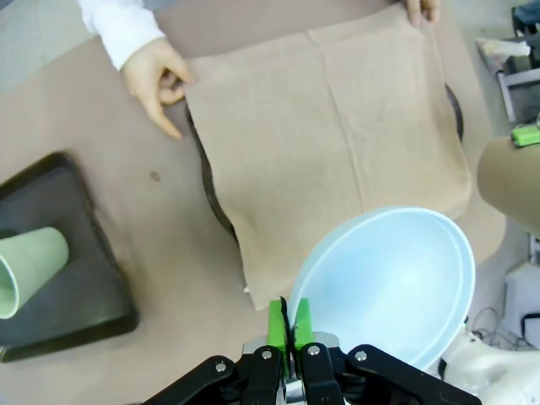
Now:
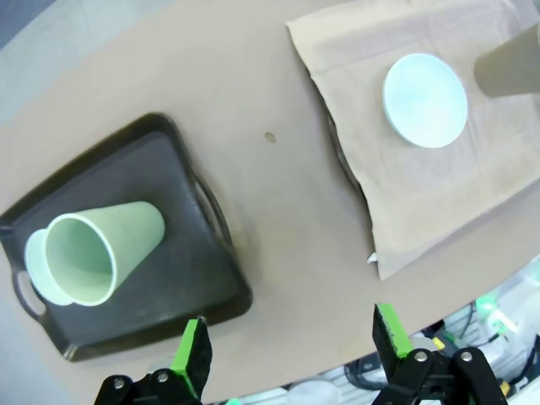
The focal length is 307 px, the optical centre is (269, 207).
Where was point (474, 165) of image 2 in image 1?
[357, 207]
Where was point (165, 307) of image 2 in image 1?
[72, 320]
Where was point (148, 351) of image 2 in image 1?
[62, 357]
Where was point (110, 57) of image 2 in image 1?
[30, 93]
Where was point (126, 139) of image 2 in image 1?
[38, 172]
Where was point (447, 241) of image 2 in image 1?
hidden
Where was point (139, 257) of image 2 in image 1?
[41, 280]
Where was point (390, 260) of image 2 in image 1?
[265, 292]
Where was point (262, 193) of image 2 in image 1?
[147, 227]
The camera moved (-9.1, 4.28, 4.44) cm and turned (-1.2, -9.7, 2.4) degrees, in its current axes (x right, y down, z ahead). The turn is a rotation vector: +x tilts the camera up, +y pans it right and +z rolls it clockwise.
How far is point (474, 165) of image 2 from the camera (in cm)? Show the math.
In image 1: (357, 207)
Lens distortion: too large to triangulate
Estimated depth ~ 36.8 cm
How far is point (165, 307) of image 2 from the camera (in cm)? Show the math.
In image 1: (72, 320)
Lens distortion: too large to triangulate
Estimated depth ~ 41.6 cm
